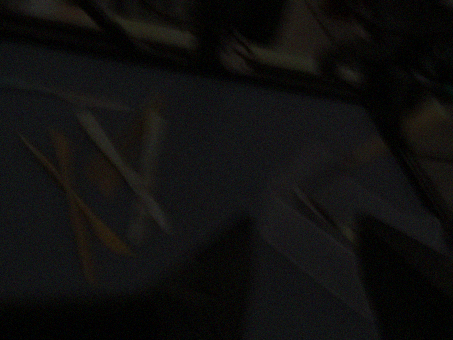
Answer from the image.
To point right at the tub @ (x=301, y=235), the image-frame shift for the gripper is down.
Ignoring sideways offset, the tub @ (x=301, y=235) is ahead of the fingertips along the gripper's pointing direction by 22 cm.
